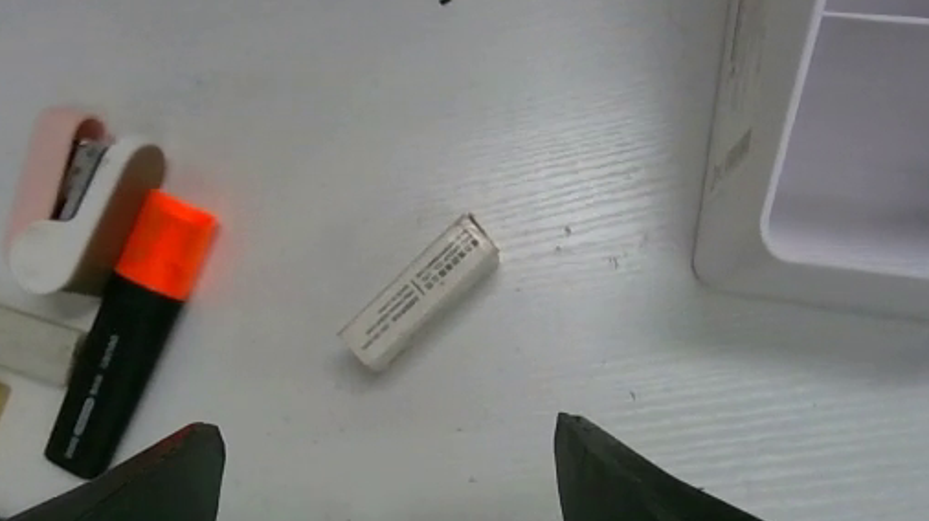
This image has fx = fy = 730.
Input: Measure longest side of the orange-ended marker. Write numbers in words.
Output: ten centimetres
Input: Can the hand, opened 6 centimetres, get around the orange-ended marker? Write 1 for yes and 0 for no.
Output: 1
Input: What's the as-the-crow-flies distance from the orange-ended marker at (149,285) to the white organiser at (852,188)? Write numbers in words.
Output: twenty-three centimetres
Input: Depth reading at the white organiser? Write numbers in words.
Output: twenty-three centimetres
